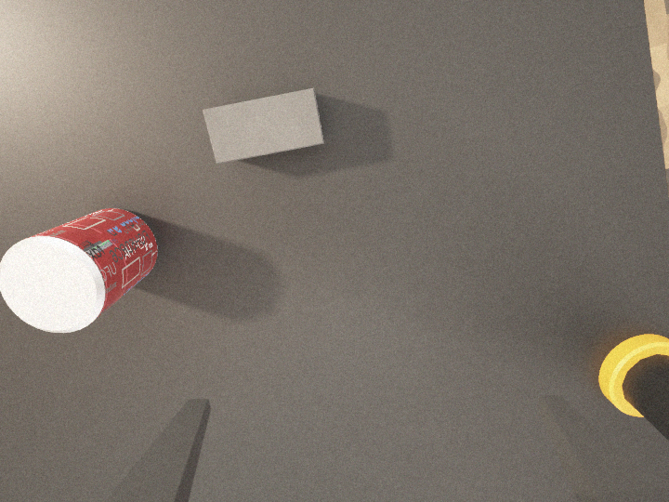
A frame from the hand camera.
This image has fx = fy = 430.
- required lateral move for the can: left
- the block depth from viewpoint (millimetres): 324
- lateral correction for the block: left
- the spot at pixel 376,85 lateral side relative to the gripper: right
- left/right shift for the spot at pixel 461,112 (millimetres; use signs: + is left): -106
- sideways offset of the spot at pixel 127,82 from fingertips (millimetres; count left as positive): 184
